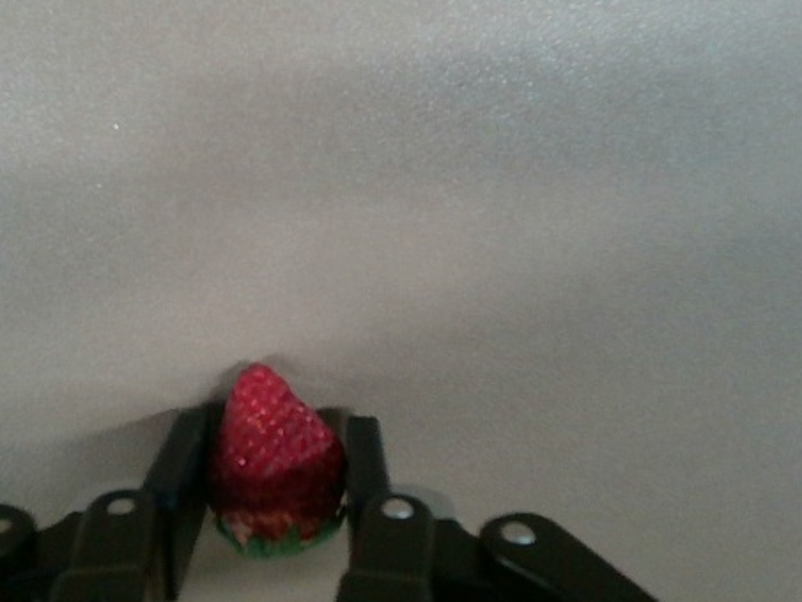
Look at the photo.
the small red strawberry at pixel (x=275, y=471) width across: 0.028 meters.
